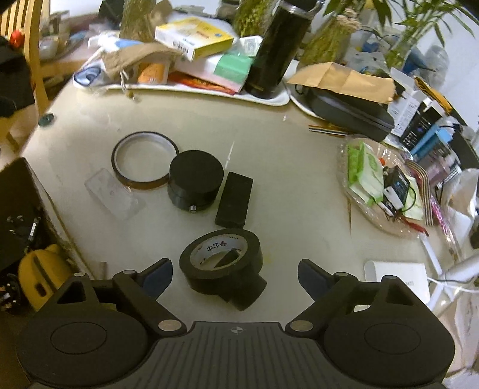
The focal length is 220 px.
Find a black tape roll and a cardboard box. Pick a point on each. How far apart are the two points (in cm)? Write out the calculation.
Black tape roll: at (230, 276), depth ≈ 16.8 cm
Cardboard box: at (198, 39), depth ≈ 29.4 cm
Gap in the image plane ≈ 33.9 cm
Depth gap = 29.4 − 16.8 = 12.6 cm
Total distance = √(gap in the image plane² + depth gap²) = √(33.9² + 12.6²) = 36.2 cm
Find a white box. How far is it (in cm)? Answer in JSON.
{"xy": [413, 274], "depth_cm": 26.9}
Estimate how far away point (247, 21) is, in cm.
36.2
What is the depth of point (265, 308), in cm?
21.8
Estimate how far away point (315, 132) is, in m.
0.404
